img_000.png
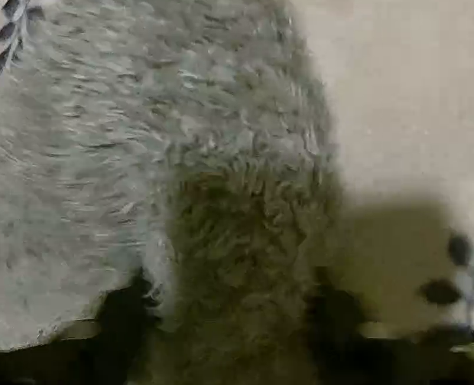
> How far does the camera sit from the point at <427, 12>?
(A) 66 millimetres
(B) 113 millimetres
B
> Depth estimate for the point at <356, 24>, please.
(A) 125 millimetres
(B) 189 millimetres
A
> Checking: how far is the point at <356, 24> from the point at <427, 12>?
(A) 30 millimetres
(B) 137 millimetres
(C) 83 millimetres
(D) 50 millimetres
A
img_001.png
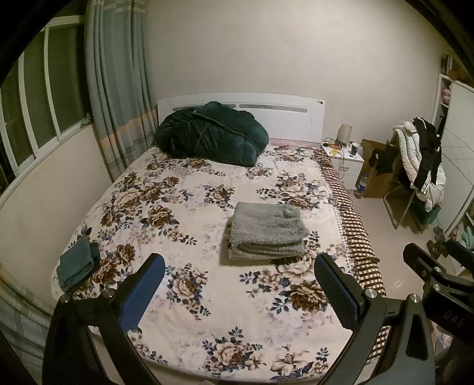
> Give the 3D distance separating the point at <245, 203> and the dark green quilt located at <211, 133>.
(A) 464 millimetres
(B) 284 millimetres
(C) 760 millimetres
C
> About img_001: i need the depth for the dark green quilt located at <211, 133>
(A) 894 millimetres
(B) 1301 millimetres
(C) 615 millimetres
B
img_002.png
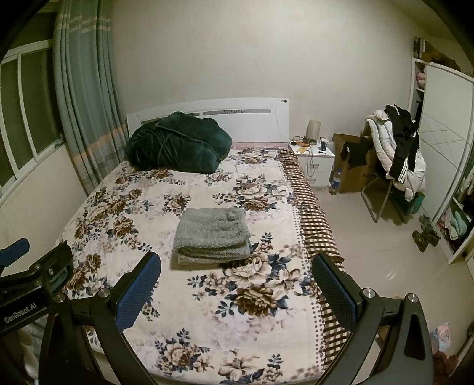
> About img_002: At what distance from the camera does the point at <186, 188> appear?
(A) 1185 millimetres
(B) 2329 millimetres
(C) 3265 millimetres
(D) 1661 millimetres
A
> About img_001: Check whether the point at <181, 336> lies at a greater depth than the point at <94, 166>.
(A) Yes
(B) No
B
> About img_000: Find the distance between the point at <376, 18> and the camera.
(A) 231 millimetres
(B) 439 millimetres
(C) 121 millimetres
C
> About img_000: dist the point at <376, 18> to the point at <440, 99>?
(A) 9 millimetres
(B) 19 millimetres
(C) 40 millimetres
C
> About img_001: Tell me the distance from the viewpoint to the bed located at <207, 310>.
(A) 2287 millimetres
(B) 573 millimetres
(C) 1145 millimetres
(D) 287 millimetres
B
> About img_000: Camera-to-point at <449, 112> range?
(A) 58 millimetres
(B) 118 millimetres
B
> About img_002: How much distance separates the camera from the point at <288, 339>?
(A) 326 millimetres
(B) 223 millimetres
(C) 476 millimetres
C
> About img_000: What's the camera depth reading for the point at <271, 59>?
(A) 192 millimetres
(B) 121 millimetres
B
